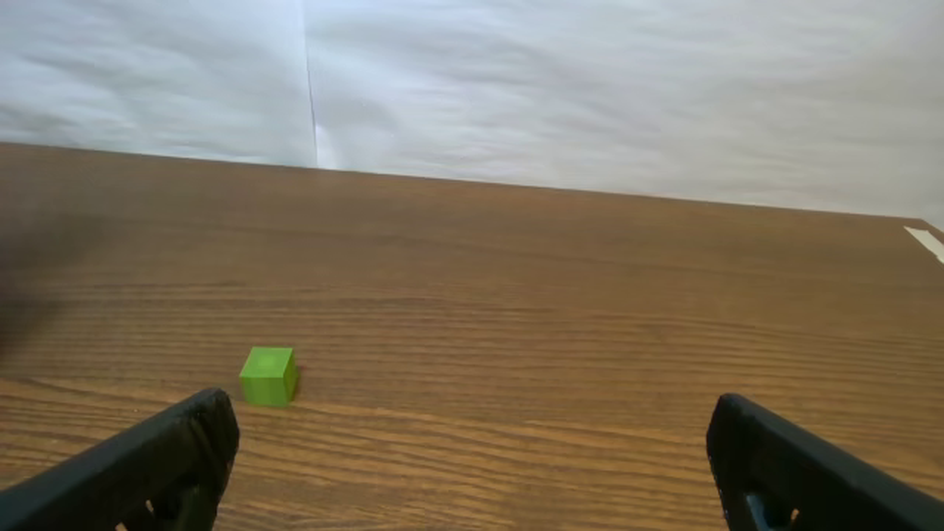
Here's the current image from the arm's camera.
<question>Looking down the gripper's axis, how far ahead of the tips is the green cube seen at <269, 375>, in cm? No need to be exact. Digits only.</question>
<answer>16</answer>
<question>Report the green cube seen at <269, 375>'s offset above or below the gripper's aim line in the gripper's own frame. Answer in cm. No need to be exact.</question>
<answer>13 down</answer>
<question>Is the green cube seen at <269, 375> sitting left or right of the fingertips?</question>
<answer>left</answer>
